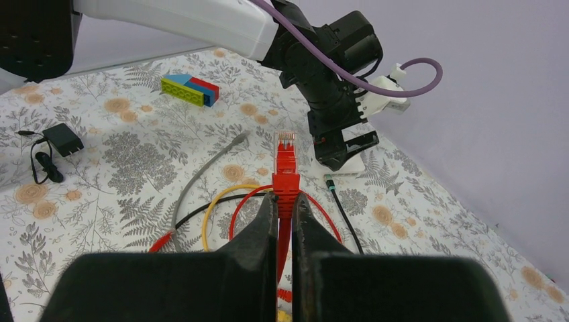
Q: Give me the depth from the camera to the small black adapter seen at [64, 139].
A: 0.472 m
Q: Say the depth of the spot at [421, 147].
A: 0.646 m
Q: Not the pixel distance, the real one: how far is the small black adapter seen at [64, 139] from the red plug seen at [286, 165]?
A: 0.496 m
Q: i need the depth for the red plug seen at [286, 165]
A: 0.141 m
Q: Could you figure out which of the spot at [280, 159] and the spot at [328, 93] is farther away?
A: the spot at [328, 93]
